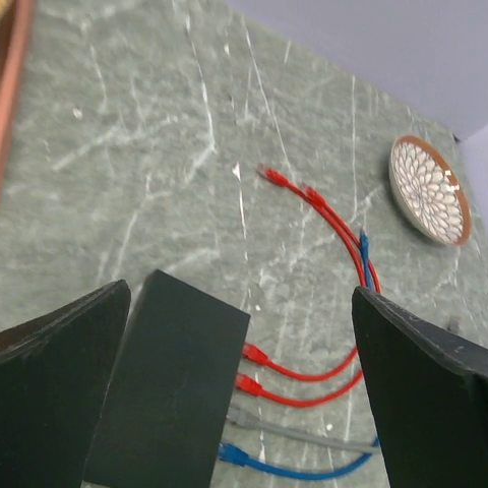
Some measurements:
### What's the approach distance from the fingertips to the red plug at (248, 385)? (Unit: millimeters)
Around 48 millimeters to go.

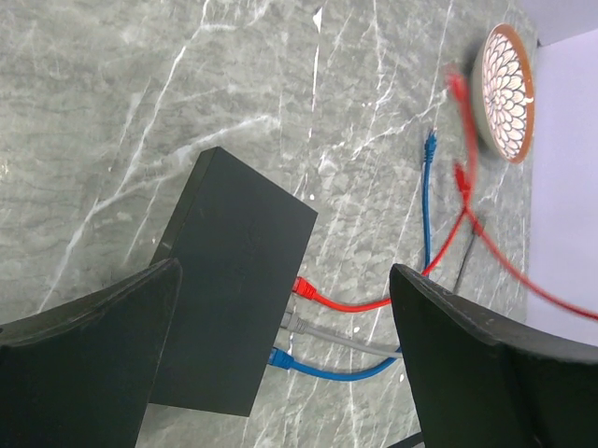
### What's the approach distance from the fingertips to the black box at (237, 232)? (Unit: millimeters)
Around 70 millimeters to go.

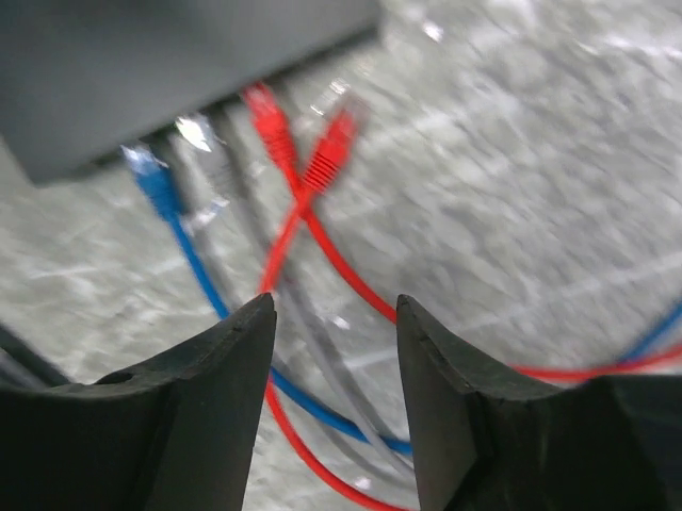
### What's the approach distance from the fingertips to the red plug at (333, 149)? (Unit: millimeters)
Around 67 millimeters to go.

